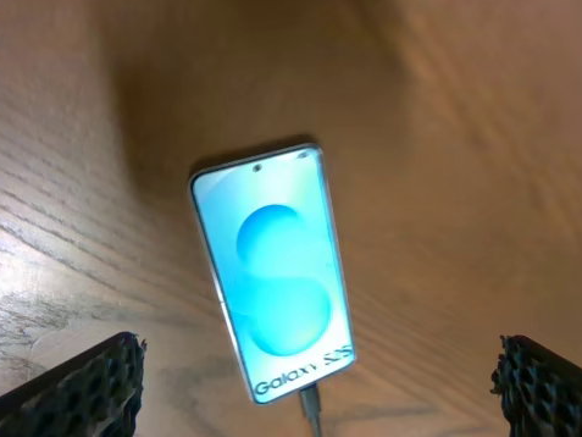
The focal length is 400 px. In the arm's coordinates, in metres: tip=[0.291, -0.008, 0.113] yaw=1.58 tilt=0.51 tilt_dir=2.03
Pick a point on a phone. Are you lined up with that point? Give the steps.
Phone: at (260, 194)
Going straight down, the gripper lands at: (209, 231)
Gap right in the image ~ 0.026 m
Gap up in the image ~ 0.018 m
Image right, in the arm's axes = (cos(yaw), sin(yaw)) = (cos(1.58), sin(1.58)) = (-0.009, 1.000)
Image up, in the arm's axes = (-sin(yaw), cos(yaw)) = (-1.000, -0.009)
Move = gap right * image right + gap up * image up = 0.026 * (-0.009, 1.000) + 0.018 * (-1.000, -0.009) = (-0.018, 0.026) m
Target = tip + move = (0.291, -0.008) + (-0.018, 0.026) = (0.273, 0.018) m
Distance to move = sqrt((-0.018)**2 + 0.026**2) = 0.032 m
Lined up (within 0.02 m)? 0.032 >= 0.02, so no
